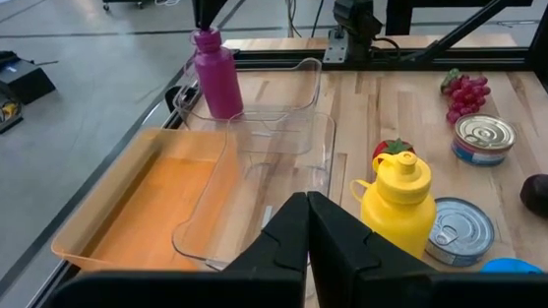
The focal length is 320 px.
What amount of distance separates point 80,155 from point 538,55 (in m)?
2.35

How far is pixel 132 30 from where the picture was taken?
357.8cm

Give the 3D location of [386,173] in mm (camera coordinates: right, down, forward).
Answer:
(102, 18, 288)

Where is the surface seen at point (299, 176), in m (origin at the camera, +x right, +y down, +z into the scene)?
(0.043, 0.038, 0.539)

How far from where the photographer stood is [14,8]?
4.59m

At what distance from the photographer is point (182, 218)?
0.51 meters

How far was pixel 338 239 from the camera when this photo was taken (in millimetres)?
72

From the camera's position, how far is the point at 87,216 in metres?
0.48

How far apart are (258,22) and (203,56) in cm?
297.5

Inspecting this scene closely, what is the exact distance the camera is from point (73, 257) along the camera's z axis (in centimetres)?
41.1

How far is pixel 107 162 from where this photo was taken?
6.582 ft

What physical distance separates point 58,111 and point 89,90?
312 mm

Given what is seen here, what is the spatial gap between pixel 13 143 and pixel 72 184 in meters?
0.84

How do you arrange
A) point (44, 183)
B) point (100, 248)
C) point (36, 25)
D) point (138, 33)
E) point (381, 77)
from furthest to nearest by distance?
1. point (36, 25)
2. point (138, 33)
3. point (44, 183)
4. point (381, 77)
5. point (100, 248)

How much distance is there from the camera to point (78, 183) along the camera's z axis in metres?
1.91

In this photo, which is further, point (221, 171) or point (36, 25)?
point (36, 25)

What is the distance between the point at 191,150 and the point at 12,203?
6.235 ft

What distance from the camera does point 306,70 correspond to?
779mm

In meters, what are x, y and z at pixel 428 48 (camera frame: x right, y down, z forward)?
(0.338, -0.231, 0.685)

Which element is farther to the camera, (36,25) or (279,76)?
(36,25)

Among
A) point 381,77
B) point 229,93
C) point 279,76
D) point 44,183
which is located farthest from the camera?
point 44,183

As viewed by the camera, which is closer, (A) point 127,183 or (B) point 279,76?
(A) point 127,183

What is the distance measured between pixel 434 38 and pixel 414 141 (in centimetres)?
38.5
